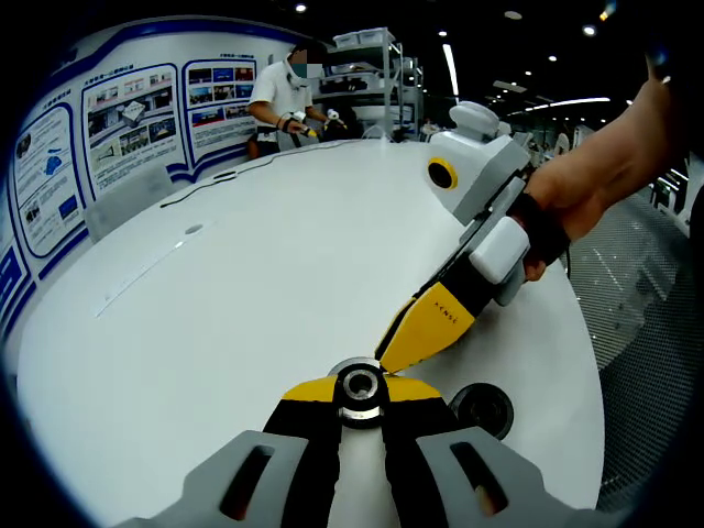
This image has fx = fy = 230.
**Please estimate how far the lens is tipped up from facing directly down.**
55 degrees.

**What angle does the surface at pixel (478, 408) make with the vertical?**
86 degrees.

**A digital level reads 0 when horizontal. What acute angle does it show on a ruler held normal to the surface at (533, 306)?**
90 degrees.

